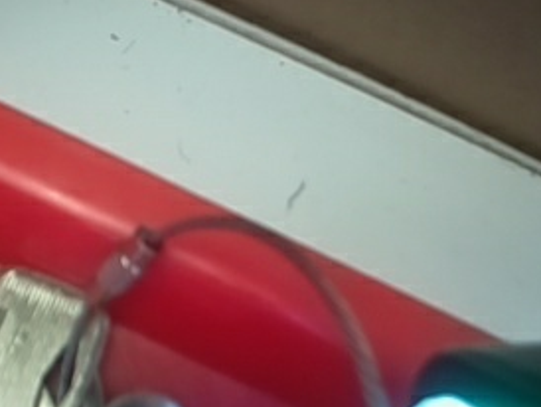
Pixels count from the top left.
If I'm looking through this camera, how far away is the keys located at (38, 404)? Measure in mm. 81
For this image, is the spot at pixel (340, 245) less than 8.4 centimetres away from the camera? nope
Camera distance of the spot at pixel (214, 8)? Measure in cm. 11.8
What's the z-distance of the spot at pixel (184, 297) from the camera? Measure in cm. 8.5
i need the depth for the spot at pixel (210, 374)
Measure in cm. 9.3
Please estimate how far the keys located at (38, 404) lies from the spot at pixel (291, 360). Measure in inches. 1.3
